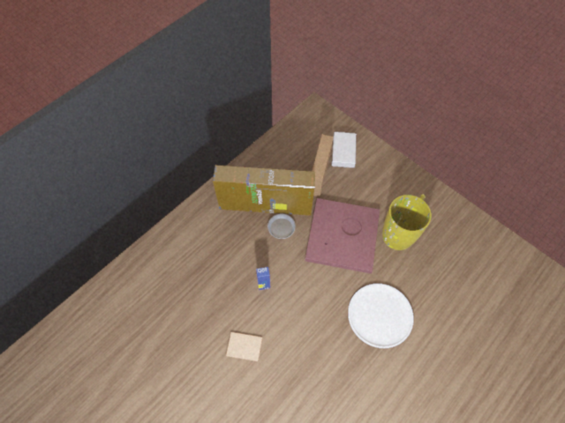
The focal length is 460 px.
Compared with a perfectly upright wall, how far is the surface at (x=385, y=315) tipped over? 90 deg
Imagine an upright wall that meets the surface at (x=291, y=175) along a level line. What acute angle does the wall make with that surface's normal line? 0 deg
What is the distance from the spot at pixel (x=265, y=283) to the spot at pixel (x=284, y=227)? 0.157 m
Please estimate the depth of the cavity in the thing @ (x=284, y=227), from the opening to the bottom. 0.009 m
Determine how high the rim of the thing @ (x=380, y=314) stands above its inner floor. 0.009 m
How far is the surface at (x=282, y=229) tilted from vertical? 90 deg
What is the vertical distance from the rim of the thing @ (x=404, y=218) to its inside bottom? 0.109 m
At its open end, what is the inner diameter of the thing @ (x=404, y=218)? 0.082 m
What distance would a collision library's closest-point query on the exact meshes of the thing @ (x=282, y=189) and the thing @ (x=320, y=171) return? 0.015 m
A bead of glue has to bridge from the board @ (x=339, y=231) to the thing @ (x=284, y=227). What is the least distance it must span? 0.035 m
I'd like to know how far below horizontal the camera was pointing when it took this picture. 62 deg
